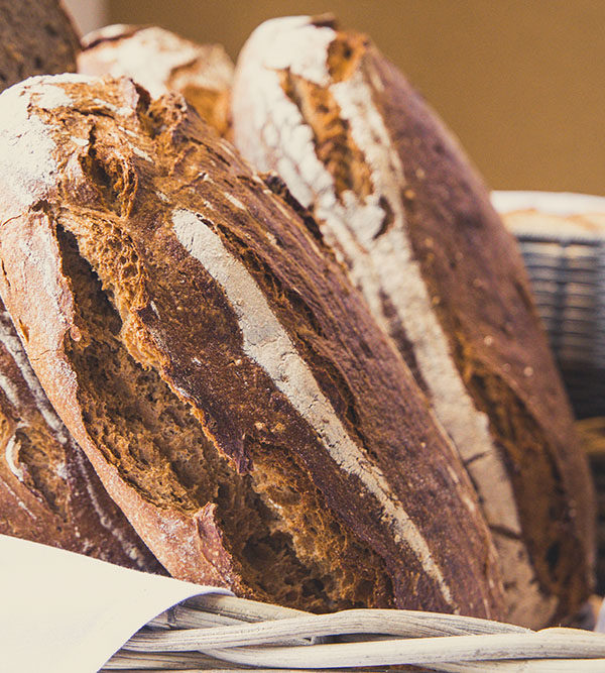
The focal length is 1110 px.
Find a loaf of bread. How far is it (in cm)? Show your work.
Pixel: (429, 285)
Edge pixels: (292, 17), (585, 592)
Apparent size = √((585 − 292)² + (592 − 17)²) = 645 px
Actual size ≈ 26.0 cm
Distance = focal length × actual size / apparent size = 1110 × 26.0 / 645 = 44.7 cm
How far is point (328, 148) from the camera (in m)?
0.44
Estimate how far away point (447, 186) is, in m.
0.47
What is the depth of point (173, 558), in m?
0.34
